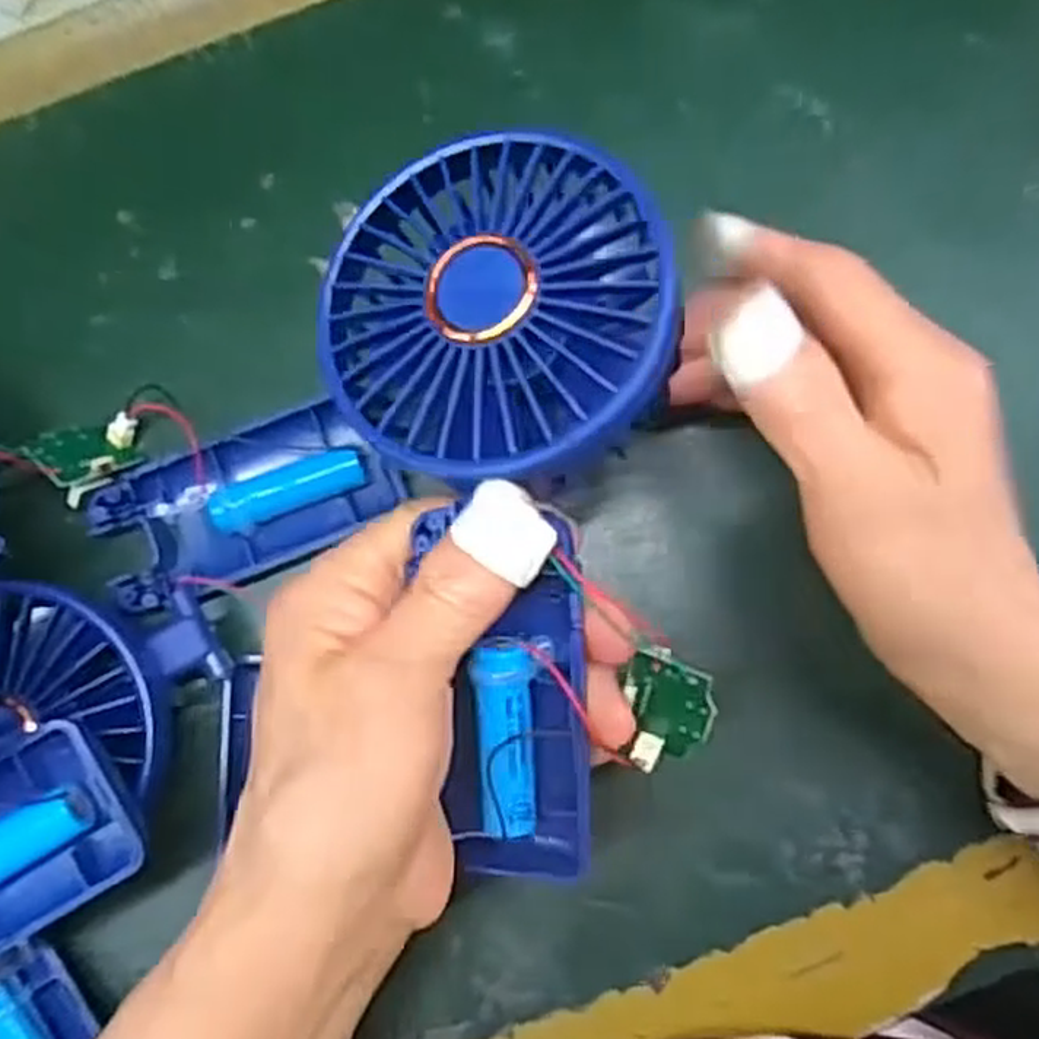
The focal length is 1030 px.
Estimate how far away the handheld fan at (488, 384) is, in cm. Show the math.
Edge pixels: (483, 133), (544, 873)
Physical size ~ 17.7 cm
Size in the image = sqrt((544 - 483)**2 + (873 - 133)**2) = 743 px
Depth = focal length * physical size / size in the image = 1030 * 17.7 / 743 = 24.5 cm
